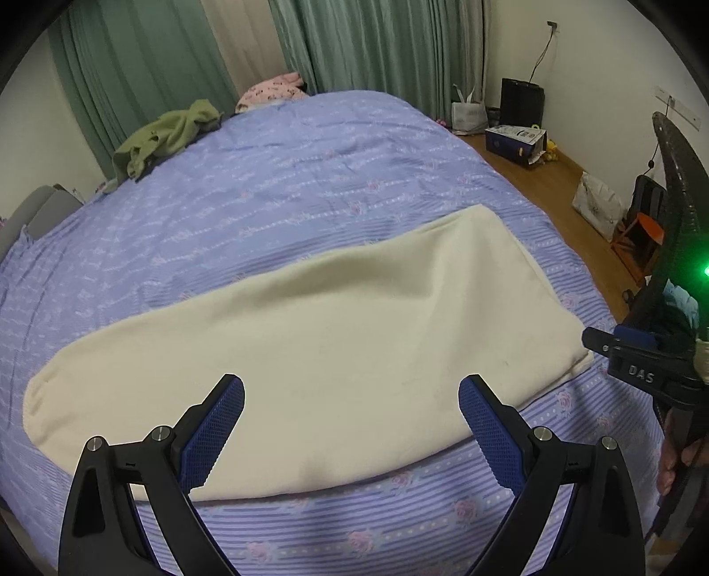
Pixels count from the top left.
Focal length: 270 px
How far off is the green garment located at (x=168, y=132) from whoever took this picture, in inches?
30.8
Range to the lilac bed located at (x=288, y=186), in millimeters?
434
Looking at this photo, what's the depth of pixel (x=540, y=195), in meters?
1.171
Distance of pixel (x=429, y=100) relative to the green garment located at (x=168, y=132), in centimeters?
176.9
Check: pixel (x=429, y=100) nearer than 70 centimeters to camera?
No
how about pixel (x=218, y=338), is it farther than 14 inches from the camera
No
